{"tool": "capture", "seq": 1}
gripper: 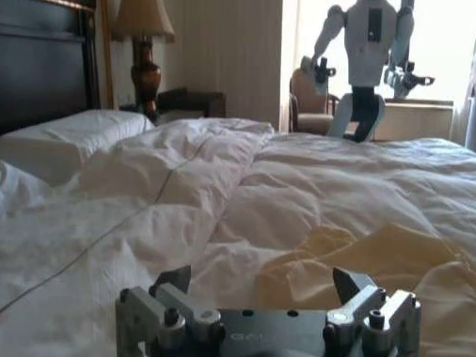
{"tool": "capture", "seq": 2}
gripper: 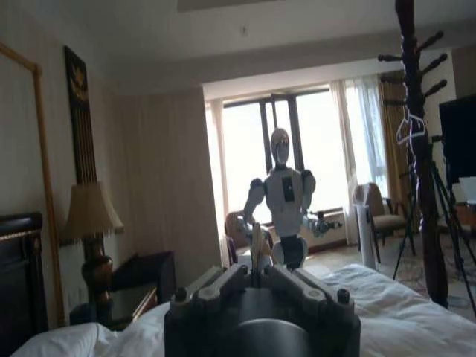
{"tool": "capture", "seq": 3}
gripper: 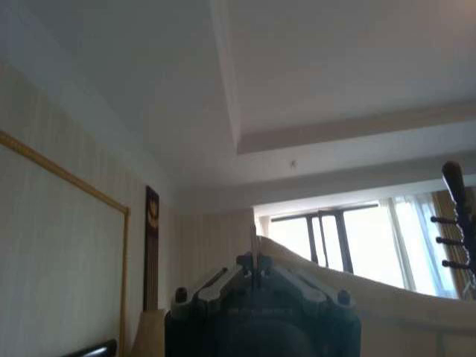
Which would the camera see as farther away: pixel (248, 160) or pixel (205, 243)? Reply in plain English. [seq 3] Comparing pixel (205, 243) and pixel (248, 160), the more distant object is pixel (205, 243).
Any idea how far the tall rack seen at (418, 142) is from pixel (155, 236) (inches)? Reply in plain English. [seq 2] Straight-line distance, the tall rack seen at (418, 142) to pixel (155, 236): 117.0 in.
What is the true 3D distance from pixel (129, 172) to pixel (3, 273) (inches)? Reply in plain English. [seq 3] In the real scene, pixel (129, 172) and pixel (3, 273) are separated by 50.6 in, point to point.
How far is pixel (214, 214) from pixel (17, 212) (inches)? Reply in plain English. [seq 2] Pixel (214, 214) and pixel (17, 212) sit about 84.7 in from each other.
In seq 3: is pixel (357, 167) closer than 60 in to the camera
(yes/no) No
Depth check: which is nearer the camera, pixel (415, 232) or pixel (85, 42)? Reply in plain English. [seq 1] Of pixel (85, 42) and pixel (415, 232), the one nearer the lens is pixel (415, 232).
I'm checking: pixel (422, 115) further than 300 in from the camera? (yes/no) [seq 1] No
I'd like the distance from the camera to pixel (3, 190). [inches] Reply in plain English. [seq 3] Pixel (3, 190) is at a depth of 45.1 in.
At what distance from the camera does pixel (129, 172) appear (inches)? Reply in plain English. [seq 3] Pixel (129, 172) sits 92.1 in from the camera.
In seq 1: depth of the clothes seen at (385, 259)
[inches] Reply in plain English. The clothes seen at (385, 259) lie at roughly 21.6 in from the camera.
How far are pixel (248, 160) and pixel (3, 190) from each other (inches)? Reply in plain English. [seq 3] The direct distance between pixel (248, 160) and pixel (3, 190) works out to 87.8 in.
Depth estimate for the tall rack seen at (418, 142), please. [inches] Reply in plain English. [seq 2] The distance between the camera and the tall rack seen at (418, 142) comes out to 51.0 in.
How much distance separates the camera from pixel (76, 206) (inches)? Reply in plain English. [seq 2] The distance between the lens and pixel (76, 206) is 69.7 in.
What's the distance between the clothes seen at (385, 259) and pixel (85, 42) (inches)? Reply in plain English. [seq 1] As the crow flies, the clothes seen at (385, 259) to pixel (85, 42) is 74.1 in.
